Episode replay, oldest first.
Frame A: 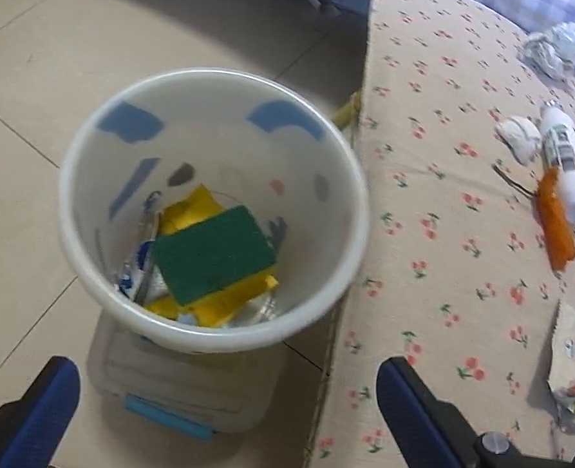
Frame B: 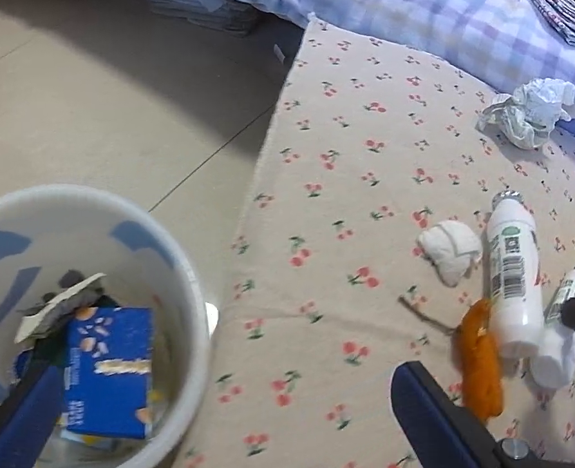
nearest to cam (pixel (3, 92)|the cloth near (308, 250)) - the cloth near (308, 250)
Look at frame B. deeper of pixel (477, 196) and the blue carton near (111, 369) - pixel (477, 196)
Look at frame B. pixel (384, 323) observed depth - 21.2 centimetres
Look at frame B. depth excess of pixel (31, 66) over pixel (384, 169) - 39.0 centimetres
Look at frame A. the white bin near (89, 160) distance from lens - 21.6 centimetres
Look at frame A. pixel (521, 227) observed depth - 24.9 centimetres
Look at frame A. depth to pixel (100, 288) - 17.6 centimetres
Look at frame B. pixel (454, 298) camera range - 22.9 centimetres
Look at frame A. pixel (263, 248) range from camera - 30.8 centimetres
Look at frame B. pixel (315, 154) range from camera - 27.1 centimetres
